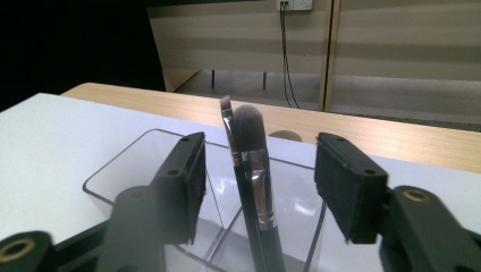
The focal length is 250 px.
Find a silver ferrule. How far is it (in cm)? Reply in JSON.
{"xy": [254, 158], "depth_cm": 13.2}
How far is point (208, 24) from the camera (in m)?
1.425
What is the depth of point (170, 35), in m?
1.560
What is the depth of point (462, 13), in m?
1.012
